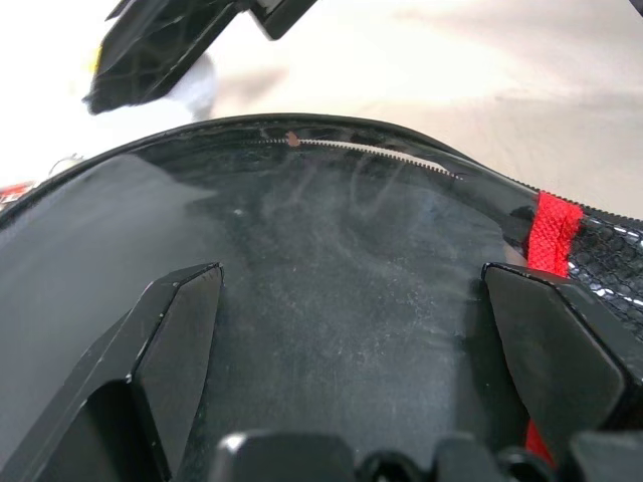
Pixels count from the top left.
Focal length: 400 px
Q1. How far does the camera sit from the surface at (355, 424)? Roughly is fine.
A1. About 9 cm

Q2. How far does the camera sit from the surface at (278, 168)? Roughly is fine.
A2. About 14 cm

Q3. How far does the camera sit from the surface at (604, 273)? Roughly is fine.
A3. About 10 cm

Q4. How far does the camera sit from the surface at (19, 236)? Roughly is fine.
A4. About 12 cm

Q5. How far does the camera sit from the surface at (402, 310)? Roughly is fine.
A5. About 10 cm

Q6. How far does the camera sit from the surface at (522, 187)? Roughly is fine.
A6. About 12 cm

